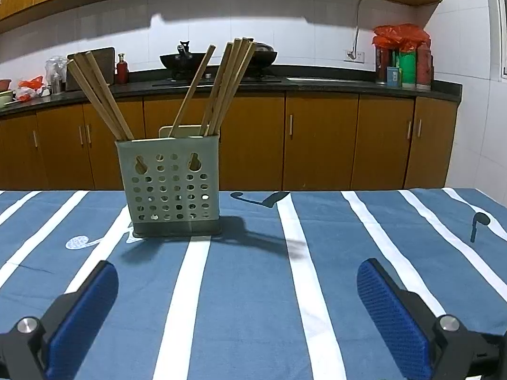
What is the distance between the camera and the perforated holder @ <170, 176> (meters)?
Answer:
0.372 meters
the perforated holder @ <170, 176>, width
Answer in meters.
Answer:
0.129 meters
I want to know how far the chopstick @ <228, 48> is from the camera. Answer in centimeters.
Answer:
28.5 centimeters
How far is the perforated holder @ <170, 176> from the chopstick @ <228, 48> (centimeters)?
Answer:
17.8 centimeters
